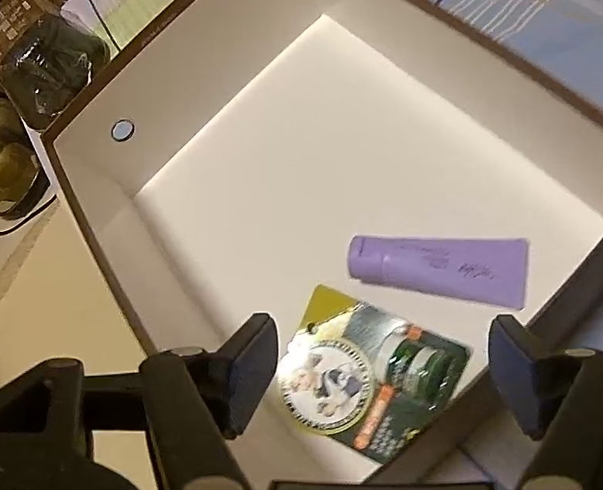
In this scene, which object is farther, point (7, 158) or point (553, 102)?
point (7, 158)

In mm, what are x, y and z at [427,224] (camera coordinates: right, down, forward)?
(82, -13, 374)

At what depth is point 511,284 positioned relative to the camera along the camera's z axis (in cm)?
32.9

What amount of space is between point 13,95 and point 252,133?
29.5 centimetres

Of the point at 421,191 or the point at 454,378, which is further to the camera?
the point at 421,191

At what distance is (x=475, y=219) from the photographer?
361 millimetres

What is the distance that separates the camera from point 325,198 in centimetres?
41.3

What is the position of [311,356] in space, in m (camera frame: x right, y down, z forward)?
(0.005, 0.072, 0.371)

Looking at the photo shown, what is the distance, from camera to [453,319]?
34.4 centimetres

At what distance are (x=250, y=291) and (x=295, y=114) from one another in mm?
145

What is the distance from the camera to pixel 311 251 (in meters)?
0.404

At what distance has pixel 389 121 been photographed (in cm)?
41.4

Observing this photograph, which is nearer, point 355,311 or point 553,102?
point 553,102

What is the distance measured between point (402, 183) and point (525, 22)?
16.0cm

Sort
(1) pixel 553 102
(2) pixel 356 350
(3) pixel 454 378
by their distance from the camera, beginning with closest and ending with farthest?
(1) pixel 553 102 < (3) pixel 454 378 < (2) pixel 356 350

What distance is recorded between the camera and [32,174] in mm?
1045

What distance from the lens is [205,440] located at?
77 millimetres

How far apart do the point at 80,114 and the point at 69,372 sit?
0.366 metres

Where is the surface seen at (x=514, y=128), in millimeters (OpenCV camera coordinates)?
(130, -71, 334)

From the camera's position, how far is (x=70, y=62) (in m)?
0.549

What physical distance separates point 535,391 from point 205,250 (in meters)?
0.362

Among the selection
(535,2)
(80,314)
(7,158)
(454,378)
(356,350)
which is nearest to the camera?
(454,378)

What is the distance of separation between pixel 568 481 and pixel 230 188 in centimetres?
41.0
